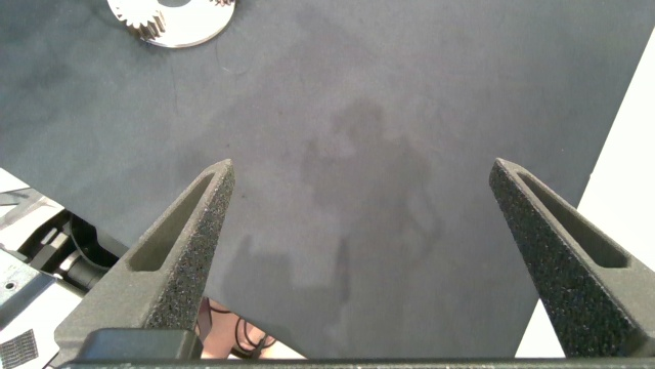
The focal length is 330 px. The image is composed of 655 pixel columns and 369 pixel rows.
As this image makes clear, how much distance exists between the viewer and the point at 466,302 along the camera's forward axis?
38.8cm

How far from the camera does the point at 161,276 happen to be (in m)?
0.075

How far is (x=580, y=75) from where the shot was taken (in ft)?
1.531

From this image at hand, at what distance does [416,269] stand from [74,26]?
46.3 centimetres

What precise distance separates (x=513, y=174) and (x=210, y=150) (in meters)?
0.319

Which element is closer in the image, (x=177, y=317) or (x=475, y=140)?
(x=177, y=317)

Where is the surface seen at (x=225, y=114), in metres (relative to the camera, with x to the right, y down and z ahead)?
(-0.119, -0.079, 0.371)

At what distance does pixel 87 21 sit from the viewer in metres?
0.361

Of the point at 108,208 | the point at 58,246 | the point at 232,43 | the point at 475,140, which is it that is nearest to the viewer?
the point at 108,208

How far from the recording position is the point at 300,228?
0.367 meters

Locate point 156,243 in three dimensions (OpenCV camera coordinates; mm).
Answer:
(-46, 15, 86)

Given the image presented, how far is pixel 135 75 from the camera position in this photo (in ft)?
1.183

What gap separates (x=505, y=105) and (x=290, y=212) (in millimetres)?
314

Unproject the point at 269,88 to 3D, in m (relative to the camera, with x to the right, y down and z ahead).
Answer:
(-0.072, -0.112, 0.384)

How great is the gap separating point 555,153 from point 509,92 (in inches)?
3.99

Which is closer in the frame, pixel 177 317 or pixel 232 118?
pixel 177 317

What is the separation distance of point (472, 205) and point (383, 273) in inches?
5.51

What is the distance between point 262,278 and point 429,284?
189 mm

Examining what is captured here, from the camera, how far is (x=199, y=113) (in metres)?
0.366

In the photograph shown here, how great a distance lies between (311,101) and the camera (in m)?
0.390

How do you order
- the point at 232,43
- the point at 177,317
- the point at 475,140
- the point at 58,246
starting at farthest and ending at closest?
the point at 58,246 > the point at 475,140 > the point at 232,43 > the point at 177,317

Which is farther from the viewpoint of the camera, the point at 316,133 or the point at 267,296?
the point at 316,133

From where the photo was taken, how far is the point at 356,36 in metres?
0.413
